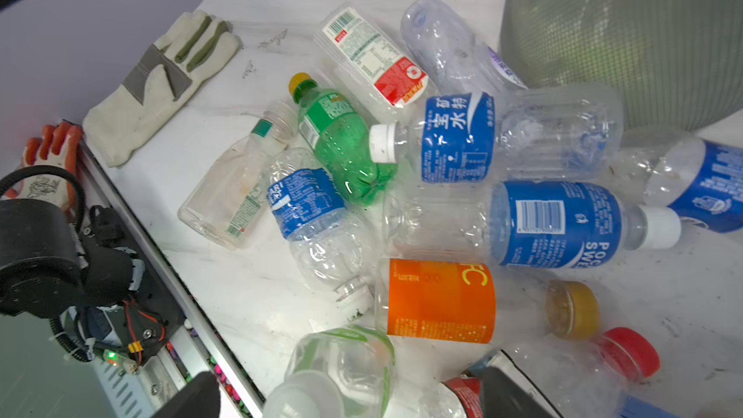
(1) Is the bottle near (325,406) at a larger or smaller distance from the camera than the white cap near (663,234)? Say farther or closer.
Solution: Closer.
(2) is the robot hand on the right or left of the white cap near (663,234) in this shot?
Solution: Left.
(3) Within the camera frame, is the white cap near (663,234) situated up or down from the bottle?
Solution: Up.
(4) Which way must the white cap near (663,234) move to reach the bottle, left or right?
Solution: Left.
